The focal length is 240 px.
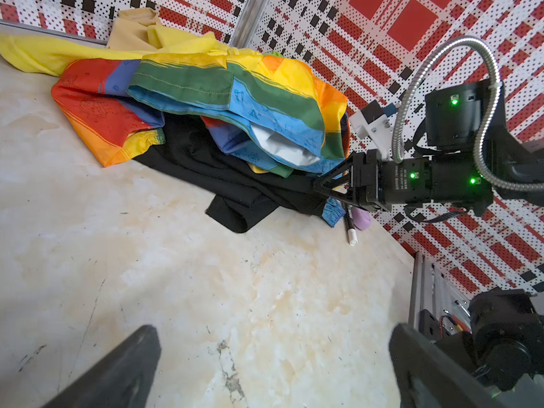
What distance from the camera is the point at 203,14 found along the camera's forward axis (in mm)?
594

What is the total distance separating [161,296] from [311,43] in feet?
2.111

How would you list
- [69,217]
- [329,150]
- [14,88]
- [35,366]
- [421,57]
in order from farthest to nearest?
[421,57] > [329,150] > [14,88] > [69,217] > [35,366]

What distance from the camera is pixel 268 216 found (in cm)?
38.6

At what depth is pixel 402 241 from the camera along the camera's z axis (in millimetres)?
638

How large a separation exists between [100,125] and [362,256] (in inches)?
17.94

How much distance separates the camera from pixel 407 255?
0.575m

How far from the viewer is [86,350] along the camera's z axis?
17.9 centimetres

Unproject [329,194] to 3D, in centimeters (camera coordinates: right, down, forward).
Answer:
(8.5, -1.3, 35.7)

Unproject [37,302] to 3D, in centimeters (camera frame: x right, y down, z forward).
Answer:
(-17.2, 6.7, 18.1)

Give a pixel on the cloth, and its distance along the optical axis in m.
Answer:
[241,195], 0.357 m

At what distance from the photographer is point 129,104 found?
12.21 inches

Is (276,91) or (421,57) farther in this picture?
(421,57)

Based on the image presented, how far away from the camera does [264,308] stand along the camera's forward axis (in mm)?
280

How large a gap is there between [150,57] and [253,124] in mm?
149

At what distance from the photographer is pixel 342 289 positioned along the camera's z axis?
0.376 metres

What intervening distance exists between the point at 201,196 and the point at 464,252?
0.608m

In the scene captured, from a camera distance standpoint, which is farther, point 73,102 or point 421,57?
point 421,57
